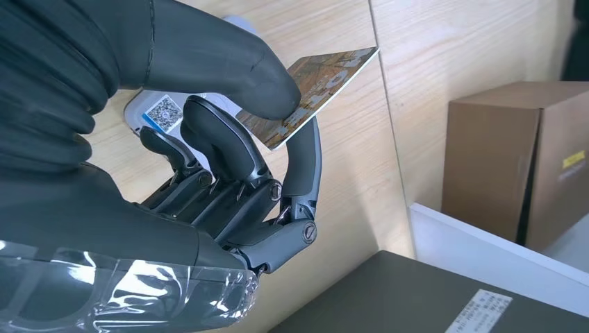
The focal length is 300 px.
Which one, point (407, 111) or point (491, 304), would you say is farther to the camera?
point (407, 111)

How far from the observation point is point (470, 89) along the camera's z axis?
0.490m

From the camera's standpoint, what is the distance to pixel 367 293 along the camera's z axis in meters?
0.365

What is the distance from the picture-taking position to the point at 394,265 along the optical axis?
398 mm

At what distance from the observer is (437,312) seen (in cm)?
29.1

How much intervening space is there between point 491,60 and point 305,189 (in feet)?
1.747

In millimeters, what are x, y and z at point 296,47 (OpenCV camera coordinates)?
(3, -128, 309)

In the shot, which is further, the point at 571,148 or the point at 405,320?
the point at 571,148

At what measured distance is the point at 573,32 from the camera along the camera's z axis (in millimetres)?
644

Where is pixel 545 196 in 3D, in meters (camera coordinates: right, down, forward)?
(0.352, 0.037, 0.414)

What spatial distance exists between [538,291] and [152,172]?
43.9cm

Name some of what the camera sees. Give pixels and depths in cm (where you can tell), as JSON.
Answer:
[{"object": "card", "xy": [317, 84]}, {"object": "reader", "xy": [165, 111], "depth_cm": 23.5}]

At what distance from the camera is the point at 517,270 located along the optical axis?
1.167 ft

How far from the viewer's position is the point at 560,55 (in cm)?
63.8

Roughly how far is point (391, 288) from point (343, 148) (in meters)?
0.178

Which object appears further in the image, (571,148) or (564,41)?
(564,41)

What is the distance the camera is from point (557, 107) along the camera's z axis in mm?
376

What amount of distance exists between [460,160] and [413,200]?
0.098m
